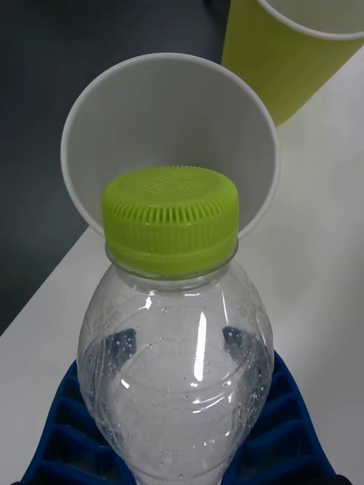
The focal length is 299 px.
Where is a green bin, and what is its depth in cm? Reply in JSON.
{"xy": [291, 64], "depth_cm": 36.7}
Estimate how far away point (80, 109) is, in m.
0.281
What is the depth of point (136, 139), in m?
0.404
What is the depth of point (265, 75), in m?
0.403
